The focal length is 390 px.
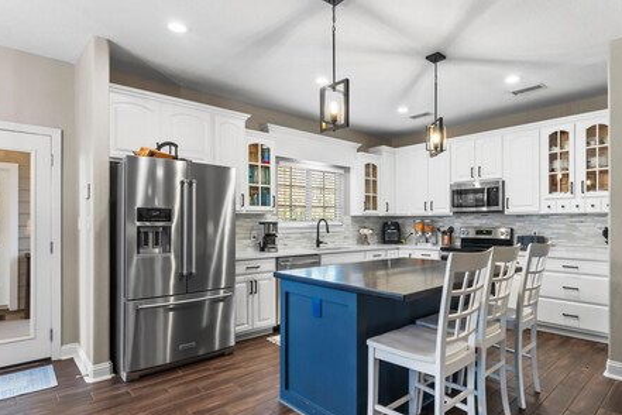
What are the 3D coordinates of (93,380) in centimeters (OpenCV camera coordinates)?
(-168, 136, 326)

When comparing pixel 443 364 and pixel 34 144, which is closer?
pixel 443 364

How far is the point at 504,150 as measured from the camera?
15.5ft

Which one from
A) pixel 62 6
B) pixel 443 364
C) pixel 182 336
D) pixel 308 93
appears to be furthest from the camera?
pixel 308 93

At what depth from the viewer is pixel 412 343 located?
201 cm

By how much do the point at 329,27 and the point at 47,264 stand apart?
318cm

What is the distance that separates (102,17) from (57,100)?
123 cm

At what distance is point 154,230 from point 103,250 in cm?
42

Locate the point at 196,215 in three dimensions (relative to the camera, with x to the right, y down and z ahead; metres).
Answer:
(-0.97, 0.07, 3.56)

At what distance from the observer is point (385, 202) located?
6095 mm

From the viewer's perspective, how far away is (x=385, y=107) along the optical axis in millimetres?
4944

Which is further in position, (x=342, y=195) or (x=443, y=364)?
(x=342, y=195)

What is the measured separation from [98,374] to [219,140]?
93.4 inches

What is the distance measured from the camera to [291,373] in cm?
264

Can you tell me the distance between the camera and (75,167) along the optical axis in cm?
393

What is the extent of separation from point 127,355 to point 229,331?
0.84 meters

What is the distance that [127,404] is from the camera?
2.83 meters

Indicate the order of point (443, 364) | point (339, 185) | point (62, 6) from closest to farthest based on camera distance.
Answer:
point (443, 364), point (62, 6), point (339, 185)

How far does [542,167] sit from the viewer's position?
438 centimetres

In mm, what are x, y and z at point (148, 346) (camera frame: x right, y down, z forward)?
(-1277, 1121, 3295)

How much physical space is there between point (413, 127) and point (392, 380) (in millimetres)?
4353

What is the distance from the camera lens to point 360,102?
15.7ft

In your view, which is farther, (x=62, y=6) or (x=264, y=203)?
(x=264, y=203)
